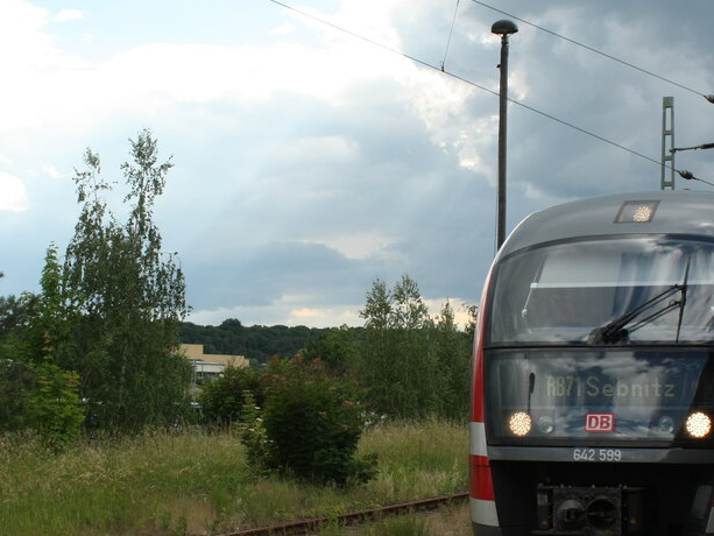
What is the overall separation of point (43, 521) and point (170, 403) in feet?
72.8

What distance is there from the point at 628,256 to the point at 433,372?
5812 centimetres

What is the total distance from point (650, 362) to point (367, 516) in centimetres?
873

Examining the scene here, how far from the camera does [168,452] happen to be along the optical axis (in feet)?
67.1

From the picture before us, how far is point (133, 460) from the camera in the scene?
18893 mm

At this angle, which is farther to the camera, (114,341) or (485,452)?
(114,341)

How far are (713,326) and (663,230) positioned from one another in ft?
3.40

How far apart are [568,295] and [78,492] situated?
30.9ft

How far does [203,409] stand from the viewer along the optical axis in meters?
41.9

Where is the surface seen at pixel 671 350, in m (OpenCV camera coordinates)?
(2.12, 0.55, 8.00)

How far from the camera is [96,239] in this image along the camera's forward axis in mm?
36057

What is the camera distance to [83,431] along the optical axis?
29928 mm

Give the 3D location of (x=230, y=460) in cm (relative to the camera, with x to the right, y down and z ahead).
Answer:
(-222, 337, 2041)

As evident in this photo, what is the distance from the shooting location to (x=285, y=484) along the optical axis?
18215 mm

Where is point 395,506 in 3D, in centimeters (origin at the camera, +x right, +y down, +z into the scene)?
(56, 349, 1721)

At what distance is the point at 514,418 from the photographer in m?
8.23

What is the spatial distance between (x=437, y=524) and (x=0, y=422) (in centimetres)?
3027

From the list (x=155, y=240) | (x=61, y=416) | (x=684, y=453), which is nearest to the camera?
(x=684, y=453)

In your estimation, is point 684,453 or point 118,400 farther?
point 118,400

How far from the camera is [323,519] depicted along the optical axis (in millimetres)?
15221

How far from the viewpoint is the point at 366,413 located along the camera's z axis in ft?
65.7

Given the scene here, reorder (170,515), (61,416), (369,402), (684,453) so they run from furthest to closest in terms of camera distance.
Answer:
(61,416)
(369,402)
(170,515)
(684,453)
